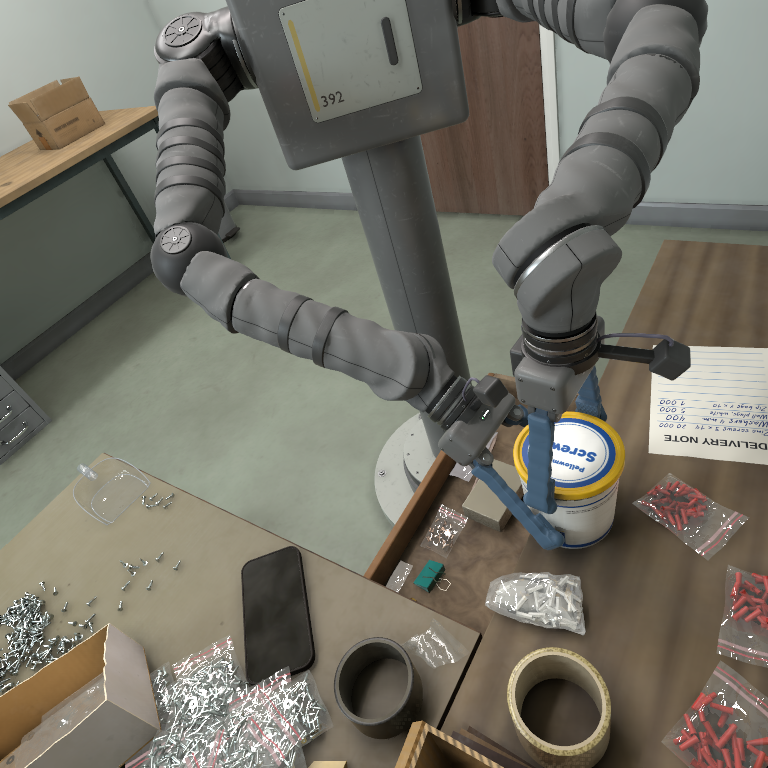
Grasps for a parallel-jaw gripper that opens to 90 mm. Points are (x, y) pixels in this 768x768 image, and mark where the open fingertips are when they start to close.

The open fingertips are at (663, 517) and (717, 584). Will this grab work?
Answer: No

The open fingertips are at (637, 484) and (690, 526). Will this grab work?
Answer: No

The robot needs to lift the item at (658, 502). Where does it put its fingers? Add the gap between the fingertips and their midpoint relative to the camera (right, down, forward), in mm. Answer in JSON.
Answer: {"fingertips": [[654, 480], [696, 535]], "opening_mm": 80, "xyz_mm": [339, 143, 660]}

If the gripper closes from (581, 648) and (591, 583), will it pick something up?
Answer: No

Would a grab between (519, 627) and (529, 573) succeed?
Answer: Yes

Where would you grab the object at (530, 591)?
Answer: [[535, 635], [545, 570]]

